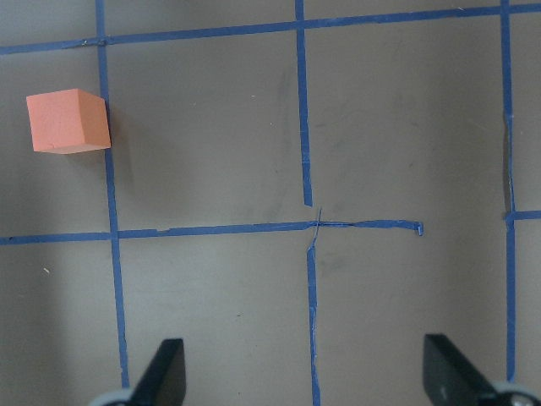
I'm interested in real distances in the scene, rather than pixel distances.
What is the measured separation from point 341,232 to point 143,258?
24.8 cm

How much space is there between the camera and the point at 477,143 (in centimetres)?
46.0

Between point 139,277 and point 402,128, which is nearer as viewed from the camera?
point 402,128

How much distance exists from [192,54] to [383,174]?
270 millimetres

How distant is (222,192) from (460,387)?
0.388m

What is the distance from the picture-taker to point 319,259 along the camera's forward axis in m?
0.479

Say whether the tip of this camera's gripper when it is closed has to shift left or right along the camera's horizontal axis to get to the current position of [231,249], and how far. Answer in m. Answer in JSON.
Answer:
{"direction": "left", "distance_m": 0.062}

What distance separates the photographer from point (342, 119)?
0.467 m

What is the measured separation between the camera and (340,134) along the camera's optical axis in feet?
1.536

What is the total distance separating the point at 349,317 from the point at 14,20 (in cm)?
55.2

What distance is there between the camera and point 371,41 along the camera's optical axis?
45.9cm

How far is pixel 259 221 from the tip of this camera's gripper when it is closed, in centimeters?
32.3

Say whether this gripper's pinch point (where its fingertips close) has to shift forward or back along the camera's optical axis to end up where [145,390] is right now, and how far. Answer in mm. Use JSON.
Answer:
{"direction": "back", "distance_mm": 49}

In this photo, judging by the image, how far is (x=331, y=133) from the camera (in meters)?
0.468

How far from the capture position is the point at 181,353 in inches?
5.59

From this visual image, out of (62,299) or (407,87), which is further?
(62,299)

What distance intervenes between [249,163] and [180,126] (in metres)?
0.096

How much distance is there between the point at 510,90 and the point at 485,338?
0.297 m

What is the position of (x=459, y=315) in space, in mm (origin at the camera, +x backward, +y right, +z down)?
(-474, 227, 134)

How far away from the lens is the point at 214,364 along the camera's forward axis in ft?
1.626

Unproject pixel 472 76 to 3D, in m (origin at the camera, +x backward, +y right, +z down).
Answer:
(-0.455, 0.233, -0.149)

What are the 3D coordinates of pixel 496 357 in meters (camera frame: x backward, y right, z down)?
(-0.475, 0.273, 0.186)

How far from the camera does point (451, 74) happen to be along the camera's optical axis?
1.497 feet

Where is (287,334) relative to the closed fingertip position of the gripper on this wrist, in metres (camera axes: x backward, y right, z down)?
(-0.327, 0.008, 0.104)

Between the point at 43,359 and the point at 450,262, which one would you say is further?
the point at 43,359
